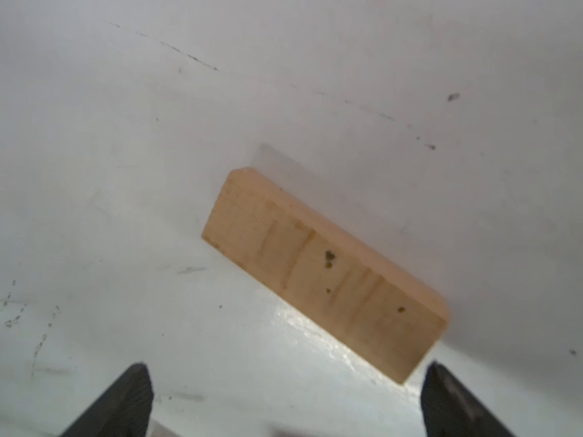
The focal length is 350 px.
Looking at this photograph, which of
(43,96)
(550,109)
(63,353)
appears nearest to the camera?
(550,109)

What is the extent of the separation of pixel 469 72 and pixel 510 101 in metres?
0.013

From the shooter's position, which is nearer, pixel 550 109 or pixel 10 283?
pixel 550 109

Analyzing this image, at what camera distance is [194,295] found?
139mm

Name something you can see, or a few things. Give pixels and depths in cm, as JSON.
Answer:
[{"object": "plain tan block", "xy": [324, 268], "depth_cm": 10.5}]

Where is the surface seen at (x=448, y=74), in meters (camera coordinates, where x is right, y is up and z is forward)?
(0.044, 0.038, 0.095)

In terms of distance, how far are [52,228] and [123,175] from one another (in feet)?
0.163

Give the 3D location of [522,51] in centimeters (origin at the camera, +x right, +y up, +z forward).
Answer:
(6.0, 4.1, 8.9)

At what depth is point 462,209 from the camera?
0.336 ft

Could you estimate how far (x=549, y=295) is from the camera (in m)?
0.101

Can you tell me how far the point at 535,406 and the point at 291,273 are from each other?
8.1 cm

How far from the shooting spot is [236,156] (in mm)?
120

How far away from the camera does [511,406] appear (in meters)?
0.112

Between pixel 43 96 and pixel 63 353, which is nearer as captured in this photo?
pixel 43 96

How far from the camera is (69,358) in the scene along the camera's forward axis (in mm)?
170

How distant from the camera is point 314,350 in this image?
0.129 m

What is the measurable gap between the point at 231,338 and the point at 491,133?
0.111 meters

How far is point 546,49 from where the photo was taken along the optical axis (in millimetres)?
87
